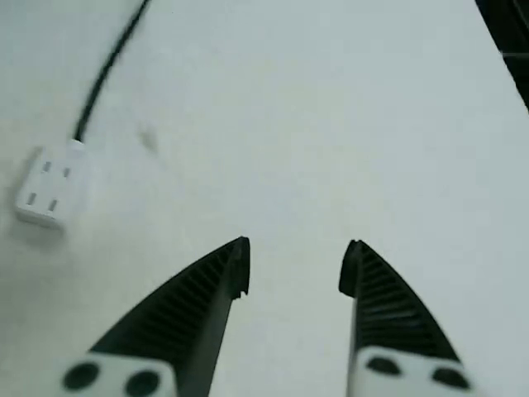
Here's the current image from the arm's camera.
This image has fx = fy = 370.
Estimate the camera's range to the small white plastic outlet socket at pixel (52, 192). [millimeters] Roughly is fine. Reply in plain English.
The image puts the small white plastic outlet socket at pixel (52, 192) at a depth of 227mm.
